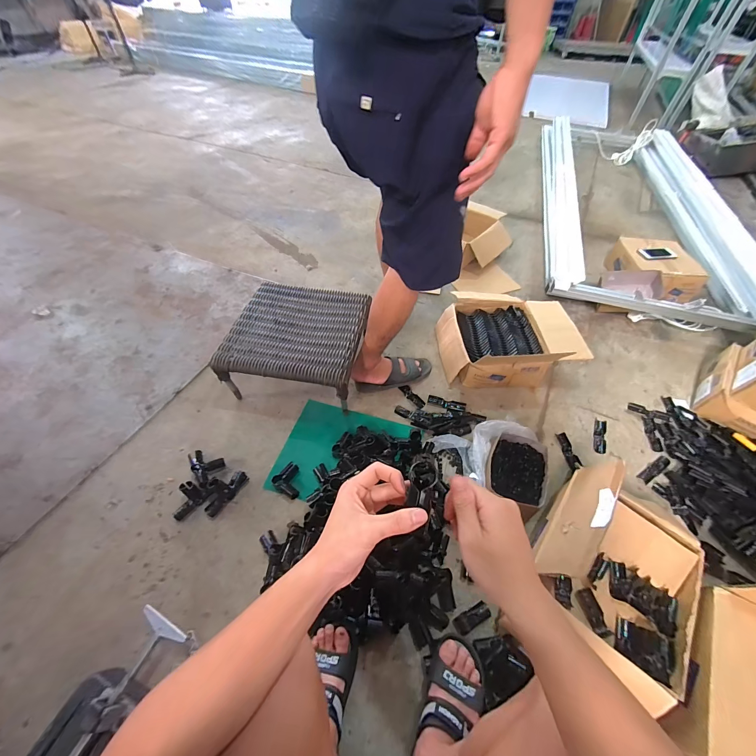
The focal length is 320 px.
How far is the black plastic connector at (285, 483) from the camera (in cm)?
89.5
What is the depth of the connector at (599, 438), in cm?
102.7
